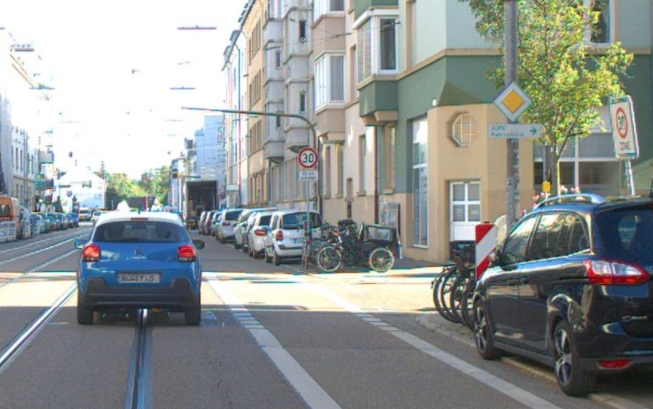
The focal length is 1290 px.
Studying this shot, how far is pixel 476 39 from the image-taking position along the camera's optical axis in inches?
1327

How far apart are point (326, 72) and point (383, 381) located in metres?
39.2

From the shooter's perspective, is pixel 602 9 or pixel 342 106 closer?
pixel 602 9

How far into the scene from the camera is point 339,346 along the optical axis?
15.2 m

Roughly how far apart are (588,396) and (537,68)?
1996 centimetres

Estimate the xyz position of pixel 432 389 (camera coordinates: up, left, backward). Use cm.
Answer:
(-157, -94, -1169)

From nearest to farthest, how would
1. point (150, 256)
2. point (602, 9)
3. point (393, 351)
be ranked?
point (393, 351) → point (150, 256) → point (602, 9)

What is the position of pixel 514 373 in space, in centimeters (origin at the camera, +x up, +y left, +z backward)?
(-160, -185, -1309)

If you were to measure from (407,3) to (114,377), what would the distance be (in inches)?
1109

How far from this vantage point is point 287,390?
36.6 feet

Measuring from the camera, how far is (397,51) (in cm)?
3998

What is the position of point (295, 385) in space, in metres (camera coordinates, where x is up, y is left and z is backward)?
(-1.55, 0.28, -11.59)

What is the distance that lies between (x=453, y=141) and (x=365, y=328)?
17.7m

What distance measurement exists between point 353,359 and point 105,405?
168 inches

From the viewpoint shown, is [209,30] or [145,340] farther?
[209,30]

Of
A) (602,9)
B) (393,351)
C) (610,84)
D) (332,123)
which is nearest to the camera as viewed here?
(393,351)

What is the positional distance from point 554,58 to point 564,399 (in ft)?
64.5

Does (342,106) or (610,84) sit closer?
(610,84)

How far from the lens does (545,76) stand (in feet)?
100

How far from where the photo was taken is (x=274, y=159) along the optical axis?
7425 cm

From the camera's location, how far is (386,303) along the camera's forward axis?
2187 centimetres

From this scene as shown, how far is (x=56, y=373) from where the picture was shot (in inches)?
475

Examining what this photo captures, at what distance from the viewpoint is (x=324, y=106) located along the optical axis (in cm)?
5094
